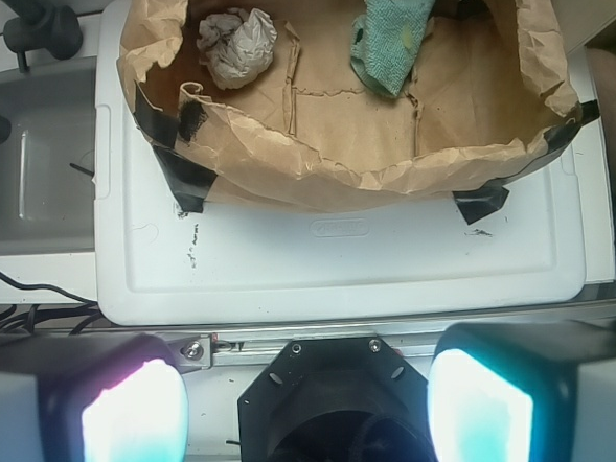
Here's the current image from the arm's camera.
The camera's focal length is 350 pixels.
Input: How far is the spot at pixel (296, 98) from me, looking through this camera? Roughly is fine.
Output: about 29 cm
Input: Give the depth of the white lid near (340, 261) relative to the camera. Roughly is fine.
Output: about 28 cm
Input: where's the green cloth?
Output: inside the brown paper container
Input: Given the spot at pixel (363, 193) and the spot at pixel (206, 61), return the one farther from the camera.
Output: the spot at pixel (206, 61)
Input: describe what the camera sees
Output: A top-down view of a white plastic surface with an open brown paper container taped to it, holding a crumpled whitish wad and a green cloth, with glowing gripper fingers at the bottom.
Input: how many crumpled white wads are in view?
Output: There is one crumpled white wad.
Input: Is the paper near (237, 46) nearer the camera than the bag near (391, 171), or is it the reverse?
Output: the bag
